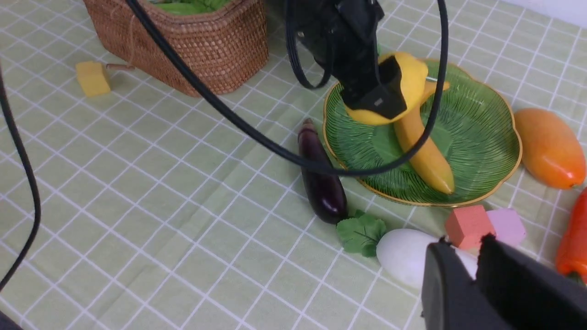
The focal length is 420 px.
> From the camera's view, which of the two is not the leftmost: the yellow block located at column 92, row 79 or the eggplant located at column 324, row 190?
the eggplant
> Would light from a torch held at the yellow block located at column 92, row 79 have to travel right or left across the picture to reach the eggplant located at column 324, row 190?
right
